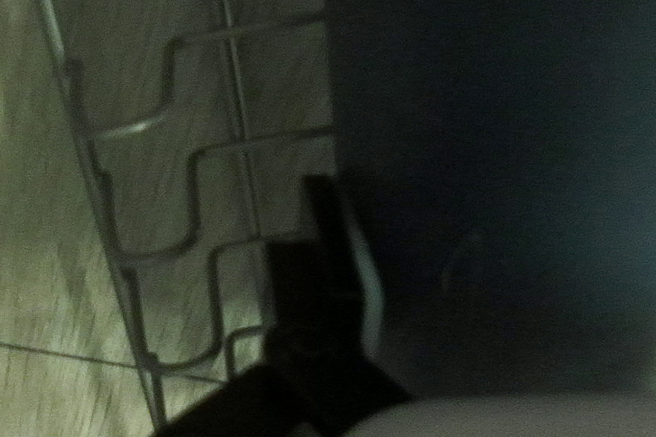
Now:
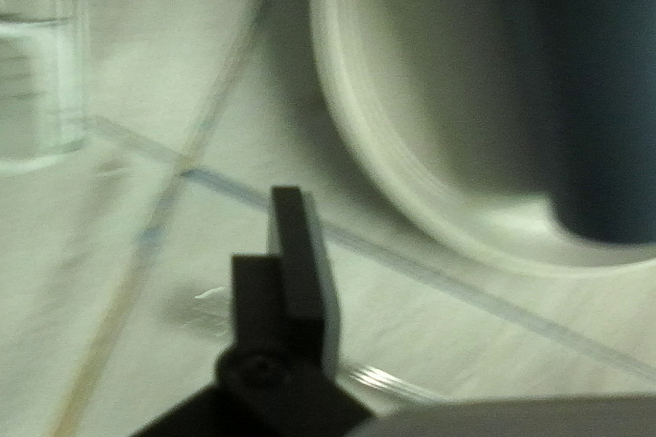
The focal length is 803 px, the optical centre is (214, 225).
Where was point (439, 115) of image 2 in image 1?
out of view
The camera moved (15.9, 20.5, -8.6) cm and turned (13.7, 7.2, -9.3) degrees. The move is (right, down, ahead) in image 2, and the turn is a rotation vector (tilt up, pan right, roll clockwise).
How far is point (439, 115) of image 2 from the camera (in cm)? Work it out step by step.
Same point in image 1: out of view, so can't triangulate
Estimated depth ≈ 35.6 cm
